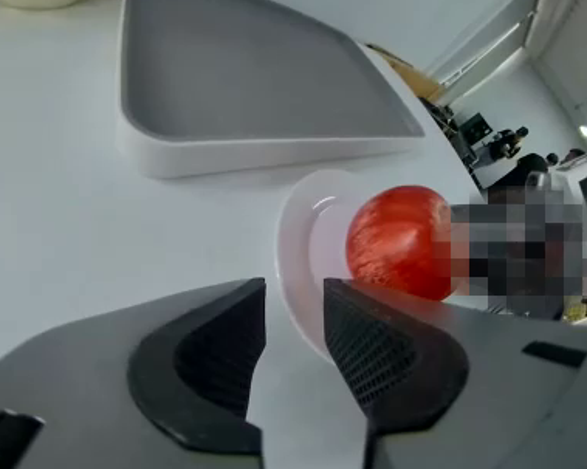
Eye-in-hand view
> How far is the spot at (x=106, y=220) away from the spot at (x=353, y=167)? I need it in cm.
Approximately 20.9cm.
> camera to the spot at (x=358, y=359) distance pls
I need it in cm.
The camera is 8.5cm from the spot at (x=358, y=359).
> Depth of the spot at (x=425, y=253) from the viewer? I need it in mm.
124mm or so.
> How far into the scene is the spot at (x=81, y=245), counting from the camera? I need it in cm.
Estimated at 9.1cm.
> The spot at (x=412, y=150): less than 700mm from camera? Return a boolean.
True
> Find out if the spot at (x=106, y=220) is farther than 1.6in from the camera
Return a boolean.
True
